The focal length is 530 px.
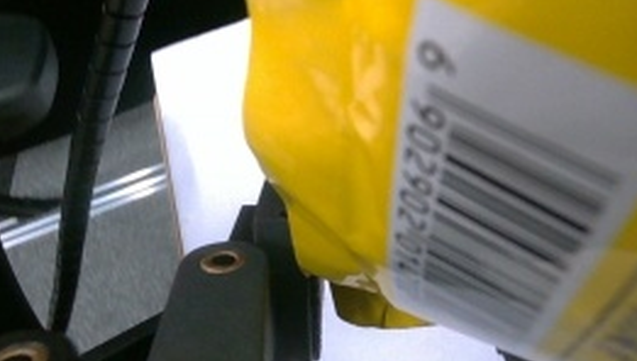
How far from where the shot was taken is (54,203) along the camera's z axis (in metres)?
1.171

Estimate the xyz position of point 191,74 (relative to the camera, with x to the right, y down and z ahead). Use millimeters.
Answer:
(-79, -67, 336)

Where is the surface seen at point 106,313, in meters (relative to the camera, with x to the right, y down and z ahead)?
(-0.385, 0.241, 1.005)

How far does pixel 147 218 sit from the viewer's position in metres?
1.132

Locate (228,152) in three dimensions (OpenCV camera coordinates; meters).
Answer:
(-0.048, -0.015, 0.286)

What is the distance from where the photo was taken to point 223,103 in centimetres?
31.2

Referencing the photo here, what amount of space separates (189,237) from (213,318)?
193mm

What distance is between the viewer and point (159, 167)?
4.020 feet

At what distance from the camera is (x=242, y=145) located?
28.6 cm

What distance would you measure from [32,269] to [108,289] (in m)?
0.175

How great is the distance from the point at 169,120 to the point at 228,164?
0.058 m

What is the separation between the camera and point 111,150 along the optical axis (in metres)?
1.301

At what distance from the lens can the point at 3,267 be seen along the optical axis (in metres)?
0.312

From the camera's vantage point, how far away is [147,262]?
1059mm

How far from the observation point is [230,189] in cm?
27.0

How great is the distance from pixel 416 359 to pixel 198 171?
148 millimetres

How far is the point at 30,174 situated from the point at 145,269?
43.9 centimetres
